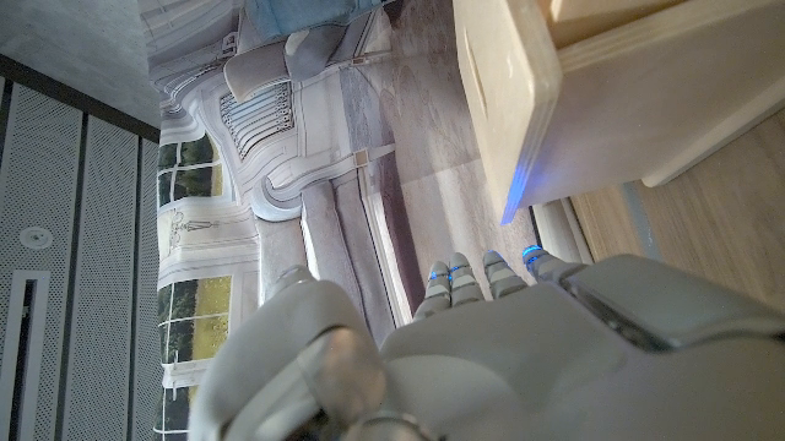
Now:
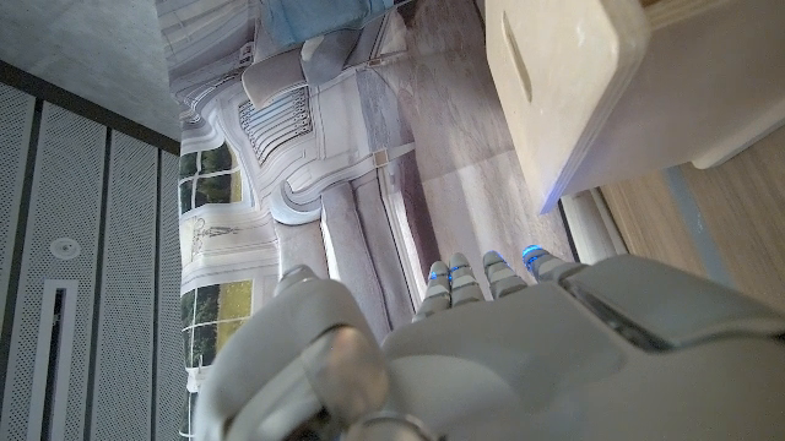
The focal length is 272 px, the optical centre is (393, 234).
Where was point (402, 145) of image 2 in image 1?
[383, 146]
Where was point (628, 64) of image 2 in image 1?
[545, 102]
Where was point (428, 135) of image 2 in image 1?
[408, 137]
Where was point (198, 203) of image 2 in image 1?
[177, 196]
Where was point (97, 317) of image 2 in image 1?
[71, 310]
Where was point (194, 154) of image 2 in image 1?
[174, 146]
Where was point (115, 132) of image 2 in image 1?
[92, 118]
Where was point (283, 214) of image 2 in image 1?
[265, 211]
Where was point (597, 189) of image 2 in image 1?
[568, 199]
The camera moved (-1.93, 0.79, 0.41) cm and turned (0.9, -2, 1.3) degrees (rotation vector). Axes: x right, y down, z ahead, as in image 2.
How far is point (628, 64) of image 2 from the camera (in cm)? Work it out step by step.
Same point in image 1: (545, 102)
Lens distortion: small, but non-square pixels can throw off triangulation
Estimated depth ≈ 7.9 cm
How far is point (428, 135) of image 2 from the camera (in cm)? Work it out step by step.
Same point in image 1: (408, 137)
Lens distortion: small, but non-square pixels can throw off triangulation
Estimated depth ≈ 43.1 cm
